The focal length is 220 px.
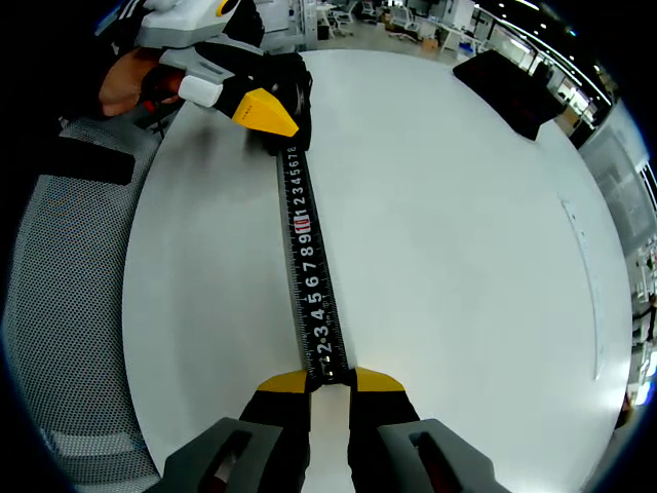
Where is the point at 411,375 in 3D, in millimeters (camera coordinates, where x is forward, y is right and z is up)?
(125, 53, -77)

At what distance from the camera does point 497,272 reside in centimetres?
14.8

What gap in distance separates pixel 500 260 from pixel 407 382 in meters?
0.13

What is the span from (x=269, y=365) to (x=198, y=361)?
0.184ft

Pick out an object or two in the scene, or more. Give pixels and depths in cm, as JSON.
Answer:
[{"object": "blade", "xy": [307, 258], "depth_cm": 13.1}]

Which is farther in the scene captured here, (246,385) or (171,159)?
(171,159)

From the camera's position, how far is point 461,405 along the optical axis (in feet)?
0.38

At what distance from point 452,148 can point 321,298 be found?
0.692ft

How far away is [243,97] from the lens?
109mm

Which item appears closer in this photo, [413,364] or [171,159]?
[413,364]

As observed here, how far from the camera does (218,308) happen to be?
0.451ft

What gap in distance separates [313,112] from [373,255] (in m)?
0.17

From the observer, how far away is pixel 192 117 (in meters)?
0.22

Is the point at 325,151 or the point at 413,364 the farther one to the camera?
the point at 325,151

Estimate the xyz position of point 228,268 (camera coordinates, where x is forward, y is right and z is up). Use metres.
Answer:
(0.147, -0.076, -0.005)

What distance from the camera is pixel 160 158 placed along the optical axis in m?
0.19

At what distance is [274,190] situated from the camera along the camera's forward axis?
0.17 m

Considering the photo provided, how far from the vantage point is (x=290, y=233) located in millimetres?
139
